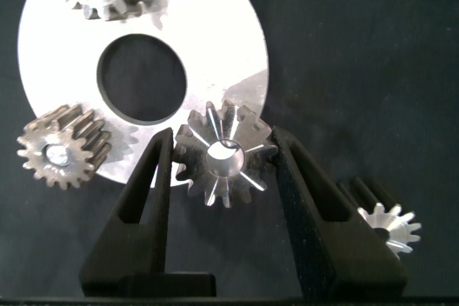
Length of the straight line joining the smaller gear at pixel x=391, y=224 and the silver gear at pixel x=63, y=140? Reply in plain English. Taking depth into account, the smaller gear at pixel x=391, y=224 and the silver gear at pixel x=63, y=140 are 18.1 cm apart.
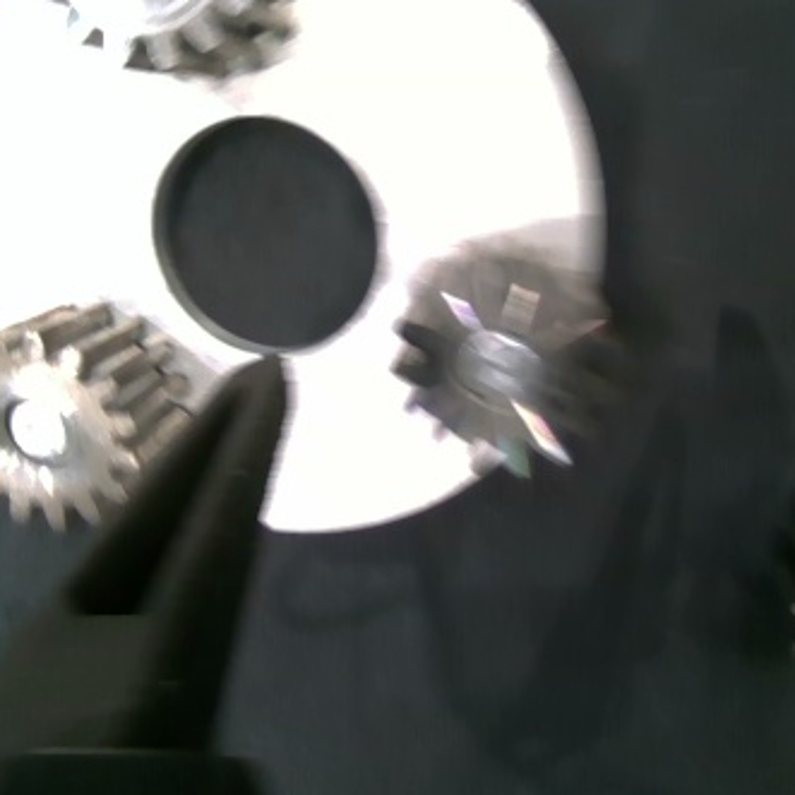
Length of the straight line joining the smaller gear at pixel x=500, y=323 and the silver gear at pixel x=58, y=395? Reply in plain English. Taking depth into account, the smaller gear at pixel x=500, y=323 and the silver gear at pixel x=58, y=395 are 8.3 cm apart.
